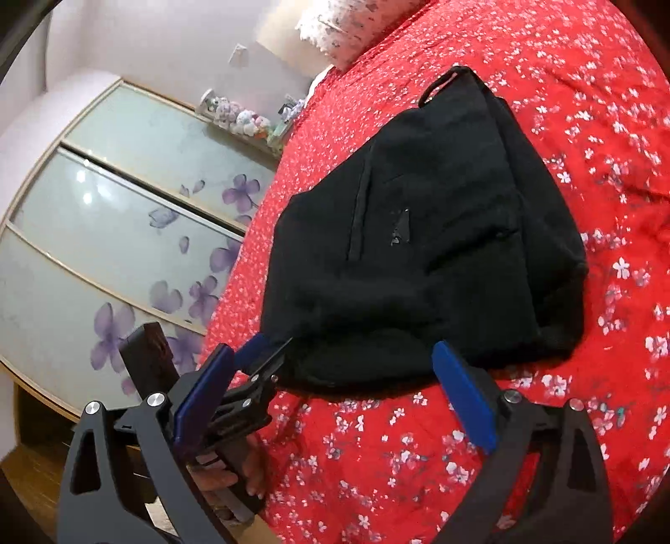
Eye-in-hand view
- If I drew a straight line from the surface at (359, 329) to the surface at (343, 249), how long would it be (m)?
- around 0.061 m
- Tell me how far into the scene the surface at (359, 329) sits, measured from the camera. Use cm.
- around 15.0 cm
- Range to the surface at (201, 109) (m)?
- around 1.598 m
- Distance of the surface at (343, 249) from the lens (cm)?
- around 18.4 cm
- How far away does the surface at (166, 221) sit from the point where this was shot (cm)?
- around 145.7 cm
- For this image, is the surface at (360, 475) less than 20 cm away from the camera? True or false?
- true
